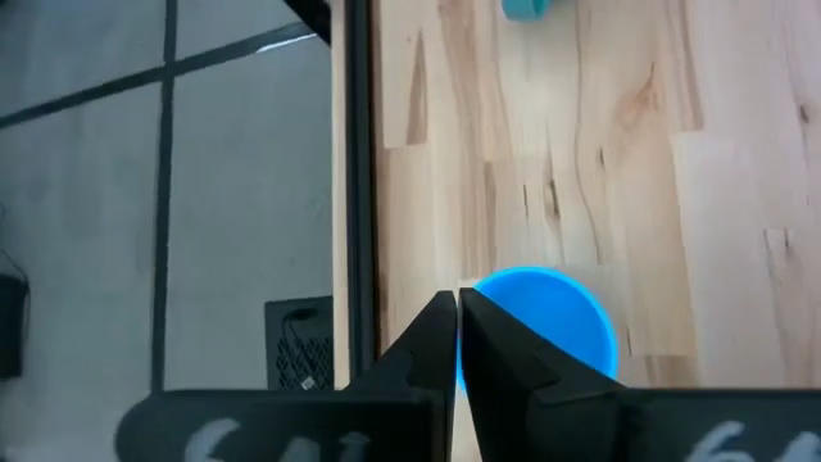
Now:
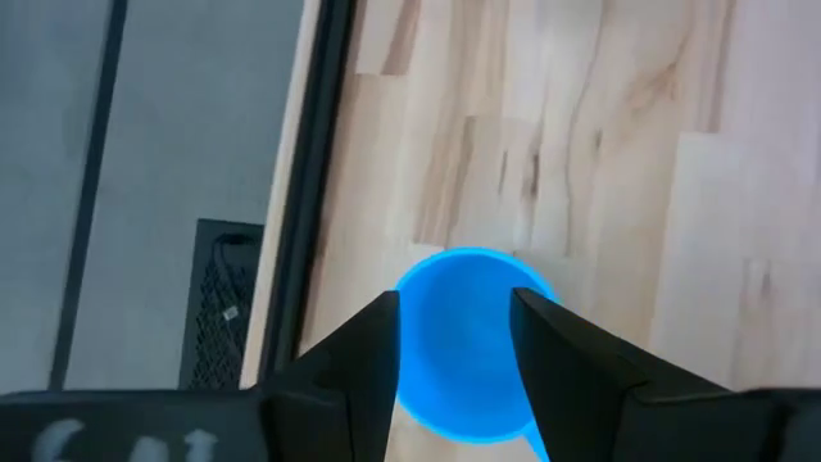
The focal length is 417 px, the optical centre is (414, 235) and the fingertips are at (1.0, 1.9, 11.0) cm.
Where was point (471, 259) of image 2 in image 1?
[517, 277]
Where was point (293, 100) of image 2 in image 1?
[337, 181]
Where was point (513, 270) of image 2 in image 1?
[556, 281]
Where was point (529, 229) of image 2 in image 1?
[560, 245]
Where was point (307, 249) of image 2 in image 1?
[373, 304]
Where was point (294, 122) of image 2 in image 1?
[342, 199]
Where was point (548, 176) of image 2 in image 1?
[565, 197]
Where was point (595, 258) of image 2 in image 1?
[626, 259]
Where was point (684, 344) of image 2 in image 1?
[727, 322]
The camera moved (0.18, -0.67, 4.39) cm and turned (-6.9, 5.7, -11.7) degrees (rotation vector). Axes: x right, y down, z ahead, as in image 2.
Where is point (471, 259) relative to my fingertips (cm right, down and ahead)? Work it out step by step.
Match in image 1: (517, 277)
Lens distortion: small, but the shift is too small to rely on once the turn is undone
Depth ≈ 19.5 cm
Right of the camera = (x − centre x) × depth / focal length = (471 − 414) × 19.5 / 417 = 2.7 cm
Down from the camera = (y − centre y) × depth / focal length = (259 − 235) × 19.5 / 417 = 1.1 cm
From the fingertips = (right, down, depth) − fingertips = (2.7, 1.1, 19.5) − (1.0, 1.9, 11.0) = (1.7, -0.8, 8.5) cm
Would closing now pinch that exact spot? no
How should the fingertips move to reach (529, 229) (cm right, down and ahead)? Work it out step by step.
Match in image 1: (560, 245)
Lens distortion: small, but the shift is too small to rely on once the turn is undone
Depth ≈ 26.9 cm
Right of the camera = (x − centre x) × depth / focal length = (529 − 414) × 26.9 / 417 = 7.4 cm
Down from the camera = (y − centre y) × depth / focal length = (229 − 235) × 26.9 / 417 = -0.4 cm
From the fingertips = (right, down, depth) − fingertips = (7.4, -0.4, 26.9) − (1.0, 1.9, 11.0) = (6.4, -2.3, 15.9) cm
Would closing now pinch that exact spot? no
